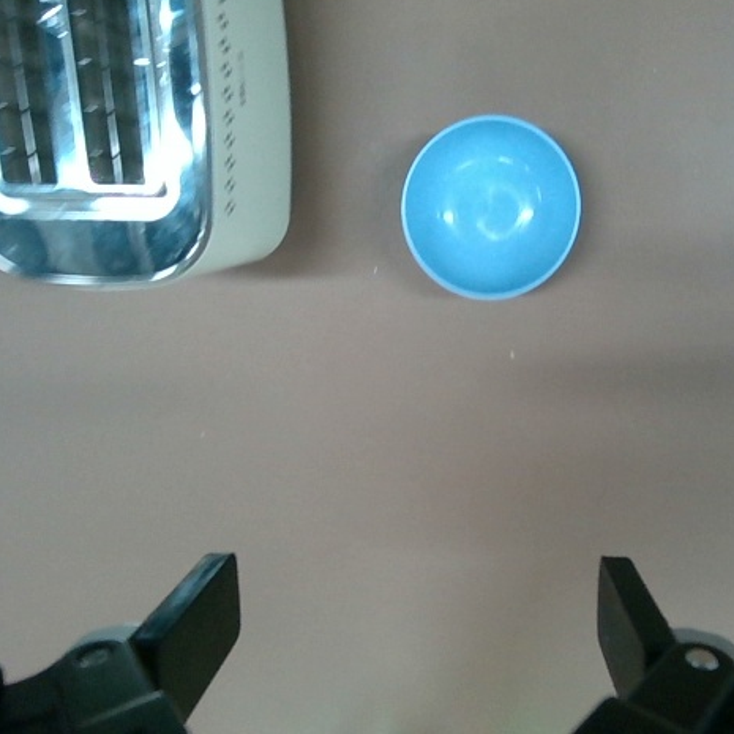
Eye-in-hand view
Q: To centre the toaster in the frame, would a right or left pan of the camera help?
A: left
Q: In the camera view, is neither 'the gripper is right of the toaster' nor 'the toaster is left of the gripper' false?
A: yes
